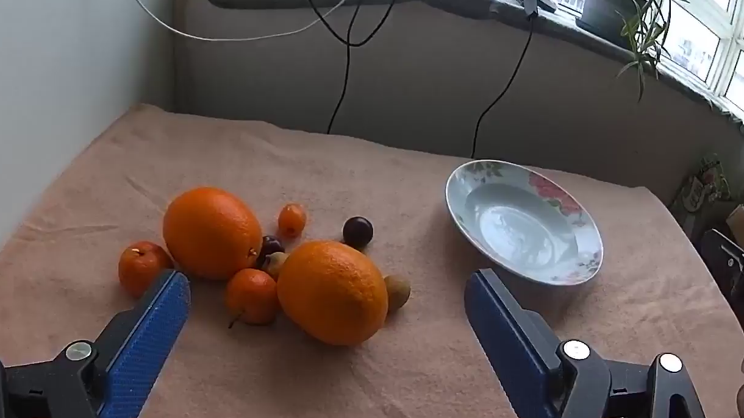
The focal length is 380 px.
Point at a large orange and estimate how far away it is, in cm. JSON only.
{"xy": [329, 287], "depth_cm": 19.8}
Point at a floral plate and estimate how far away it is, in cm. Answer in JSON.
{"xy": [518, 219], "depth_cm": 35.8}
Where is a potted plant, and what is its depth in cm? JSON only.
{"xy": [627, 10], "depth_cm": 43.8}
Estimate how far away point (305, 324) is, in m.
0.206
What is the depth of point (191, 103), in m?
0.592
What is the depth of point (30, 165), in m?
0.252
